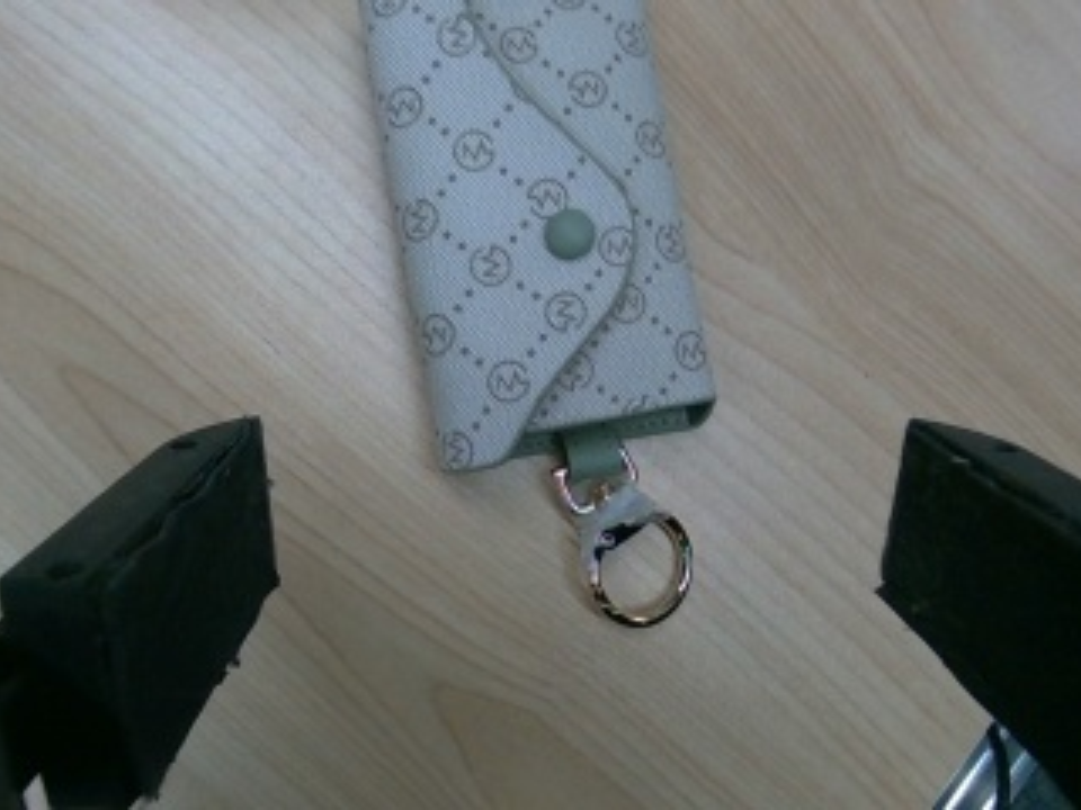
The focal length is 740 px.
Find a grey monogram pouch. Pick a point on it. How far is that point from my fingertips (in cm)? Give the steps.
Where the fingertips would meet: at (573, 447), depth ≈ 11.2 cm
Grey monogram pouch: at (515, 79), depth ≈ 15.2 cm
Forward = object depth - fingertip depth = 15.2 - 11.2 = 4.0 cm
Right of the fingertips ≈ -0.9 cm
Down from the fingertips ≈ -7.4 cm
Distance = √(forward² + right² + down²) = √(4.0² + (-0.9)² + (-7.4)²) = 8.5 cm
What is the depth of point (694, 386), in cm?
16.0
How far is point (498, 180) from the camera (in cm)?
15.1
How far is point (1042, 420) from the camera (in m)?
0.20
